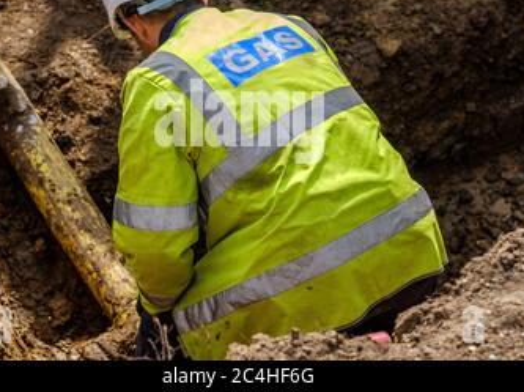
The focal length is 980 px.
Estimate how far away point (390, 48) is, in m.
5.691
